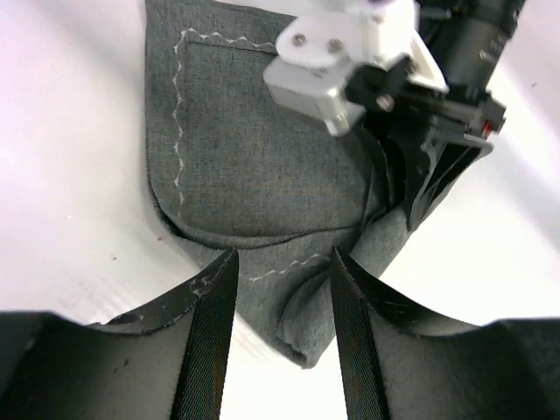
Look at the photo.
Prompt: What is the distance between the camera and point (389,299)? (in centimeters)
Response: 9.2 centimeters

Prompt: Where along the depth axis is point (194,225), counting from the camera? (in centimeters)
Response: 22.5 centimeters

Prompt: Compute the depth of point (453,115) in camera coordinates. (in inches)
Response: 6.4 inches

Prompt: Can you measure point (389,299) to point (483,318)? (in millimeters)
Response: 274 millimeters

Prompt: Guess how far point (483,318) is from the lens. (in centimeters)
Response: 30.7 centimeters

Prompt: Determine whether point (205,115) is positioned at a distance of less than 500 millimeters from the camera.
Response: yes

